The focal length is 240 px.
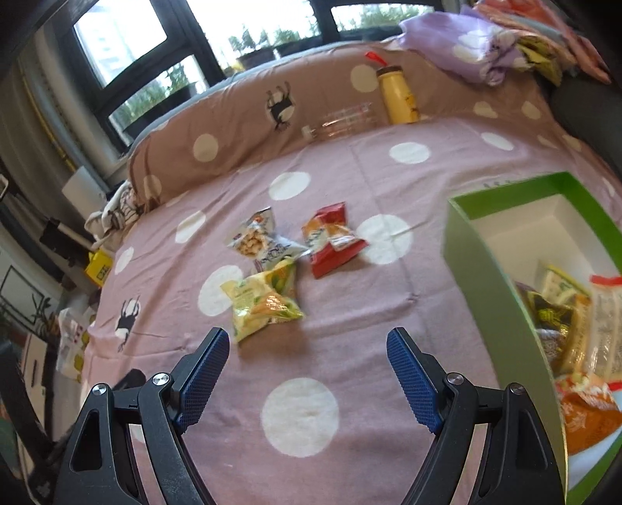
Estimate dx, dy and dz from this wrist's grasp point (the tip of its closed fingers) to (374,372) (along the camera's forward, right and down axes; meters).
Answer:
(0.042, 0.050, 0.048)

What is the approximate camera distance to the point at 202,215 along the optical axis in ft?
1.272

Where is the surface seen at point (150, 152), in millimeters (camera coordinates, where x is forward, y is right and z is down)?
(459, -401, -287)

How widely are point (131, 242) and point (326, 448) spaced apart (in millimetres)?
544

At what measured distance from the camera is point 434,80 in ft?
1.160

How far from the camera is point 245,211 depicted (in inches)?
13.85

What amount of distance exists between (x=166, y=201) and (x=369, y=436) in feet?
2.152

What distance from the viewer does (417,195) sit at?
26.7cm

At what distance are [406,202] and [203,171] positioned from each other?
18.45 inches

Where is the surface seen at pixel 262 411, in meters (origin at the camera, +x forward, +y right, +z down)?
(0.177, -0.040, 0.125)

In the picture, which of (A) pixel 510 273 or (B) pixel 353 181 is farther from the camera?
(B) pixel 353 181

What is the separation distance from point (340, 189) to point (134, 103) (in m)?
1.276

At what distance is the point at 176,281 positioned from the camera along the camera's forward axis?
312 mm

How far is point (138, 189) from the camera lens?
508mm

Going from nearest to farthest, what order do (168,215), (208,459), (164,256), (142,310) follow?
1. (208,459)
2. (142,310)
3. (164,256)
4. (168,215)

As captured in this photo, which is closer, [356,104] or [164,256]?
[164,256]

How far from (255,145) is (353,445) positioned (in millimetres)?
550

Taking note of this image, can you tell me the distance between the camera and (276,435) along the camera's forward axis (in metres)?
0.160

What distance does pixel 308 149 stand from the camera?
419 millimetres

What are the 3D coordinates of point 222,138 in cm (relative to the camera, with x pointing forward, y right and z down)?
(46.7, -19.8, -29.0)

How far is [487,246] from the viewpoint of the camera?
0.412 ft

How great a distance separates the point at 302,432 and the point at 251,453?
0.052m

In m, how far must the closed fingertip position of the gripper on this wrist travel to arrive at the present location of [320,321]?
0.086

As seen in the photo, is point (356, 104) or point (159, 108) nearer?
point (356, 104)

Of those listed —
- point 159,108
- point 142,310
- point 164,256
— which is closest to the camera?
point 142,310

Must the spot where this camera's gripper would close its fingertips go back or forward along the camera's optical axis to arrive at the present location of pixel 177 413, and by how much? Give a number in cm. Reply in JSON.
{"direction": "back", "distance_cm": 7.1}

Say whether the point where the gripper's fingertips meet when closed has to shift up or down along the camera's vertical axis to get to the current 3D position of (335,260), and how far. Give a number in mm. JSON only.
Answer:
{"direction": "up", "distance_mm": 42}
